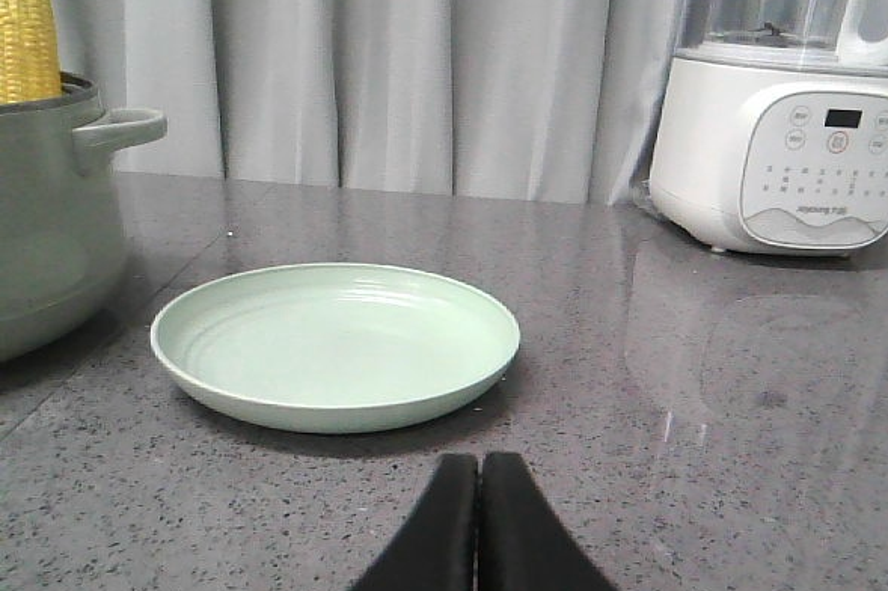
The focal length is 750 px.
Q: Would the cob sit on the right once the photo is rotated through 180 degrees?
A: yes
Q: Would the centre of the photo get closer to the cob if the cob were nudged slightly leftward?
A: no
